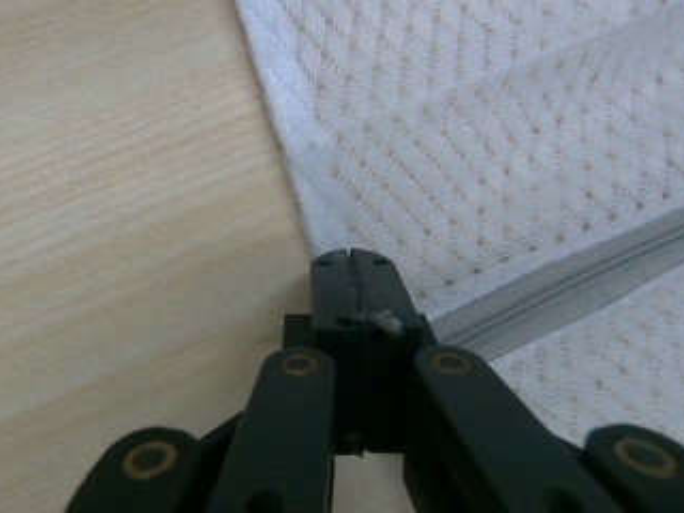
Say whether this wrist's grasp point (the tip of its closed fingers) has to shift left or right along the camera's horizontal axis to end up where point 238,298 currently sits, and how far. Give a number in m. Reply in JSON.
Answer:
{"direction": "left", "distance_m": 0.027}

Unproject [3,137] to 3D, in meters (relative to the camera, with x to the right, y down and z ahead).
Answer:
(-0.074, -0.026, 0.096)

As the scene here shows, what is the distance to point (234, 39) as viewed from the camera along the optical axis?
0.108 metres

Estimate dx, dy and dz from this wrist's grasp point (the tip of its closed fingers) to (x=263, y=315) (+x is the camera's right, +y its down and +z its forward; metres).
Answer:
(-0.021, 0.007, -0.003)

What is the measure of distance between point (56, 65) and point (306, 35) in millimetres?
58

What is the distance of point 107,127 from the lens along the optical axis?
0.101 metres

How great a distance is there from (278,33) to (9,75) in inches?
2.42

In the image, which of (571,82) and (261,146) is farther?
(571,82)

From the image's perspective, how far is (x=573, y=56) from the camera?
0.134m

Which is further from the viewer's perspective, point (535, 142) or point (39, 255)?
point (535, 142)

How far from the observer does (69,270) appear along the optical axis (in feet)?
0.324

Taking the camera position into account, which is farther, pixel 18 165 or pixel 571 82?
pixel 571 82

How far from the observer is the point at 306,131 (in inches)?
4.54

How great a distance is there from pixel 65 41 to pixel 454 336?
11.0 cm

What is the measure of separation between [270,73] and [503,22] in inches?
2.59

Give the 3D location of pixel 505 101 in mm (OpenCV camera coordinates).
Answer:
(44, -42, 129)

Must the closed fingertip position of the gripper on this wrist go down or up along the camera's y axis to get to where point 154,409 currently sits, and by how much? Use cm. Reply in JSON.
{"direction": "down", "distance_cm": 2.8}

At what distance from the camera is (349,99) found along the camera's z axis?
0.118 meters

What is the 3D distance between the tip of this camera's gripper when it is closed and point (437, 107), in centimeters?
5.3

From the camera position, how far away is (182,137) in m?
0.105

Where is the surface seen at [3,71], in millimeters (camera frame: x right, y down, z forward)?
(-74, -40, 96)

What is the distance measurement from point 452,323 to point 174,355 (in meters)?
0.064

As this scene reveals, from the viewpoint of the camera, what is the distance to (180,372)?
0.106 meters

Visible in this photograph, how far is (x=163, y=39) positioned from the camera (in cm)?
10.4

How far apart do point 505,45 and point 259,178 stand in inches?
3.04
